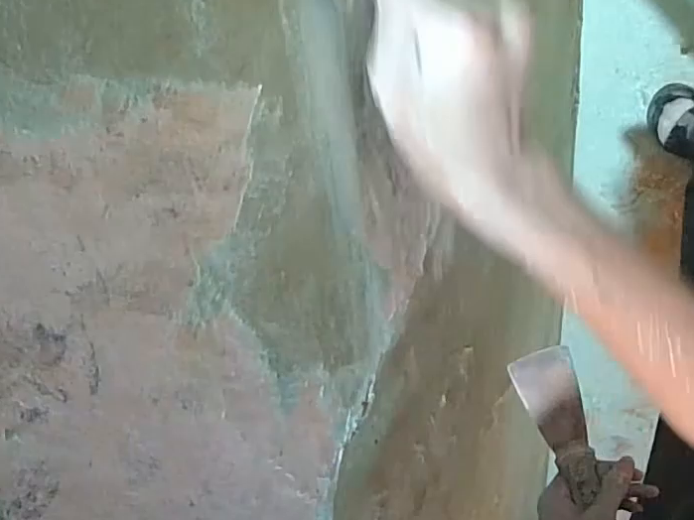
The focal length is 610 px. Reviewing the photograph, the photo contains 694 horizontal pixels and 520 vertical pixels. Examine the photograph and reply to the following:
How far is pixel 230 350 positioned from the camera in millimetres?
240

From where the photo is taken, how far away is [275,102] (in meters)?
0.235

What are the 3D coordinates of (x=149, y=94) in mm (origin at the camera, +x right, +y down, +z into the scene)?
(-62, -47, 174)

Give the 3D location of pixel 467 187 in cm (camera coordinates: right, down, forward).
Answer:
(5.5, -3.3, 27.3)

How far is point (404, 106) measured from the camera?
0.258m

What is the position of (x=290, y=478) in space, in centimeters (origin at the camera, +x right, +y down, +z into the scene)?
(-3.3, 11.2, 30.1)

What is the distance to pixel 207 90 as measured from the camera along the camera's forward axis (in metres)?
0.198

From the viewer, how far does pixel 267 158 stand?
0.239m

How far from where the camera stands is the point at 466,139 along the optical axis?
25.4cm

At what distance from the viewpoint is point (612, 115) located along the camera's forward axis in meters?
0.988

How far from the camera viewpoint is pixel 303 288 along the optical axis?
284mm

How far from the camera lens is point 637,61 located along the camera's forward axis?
914 mm
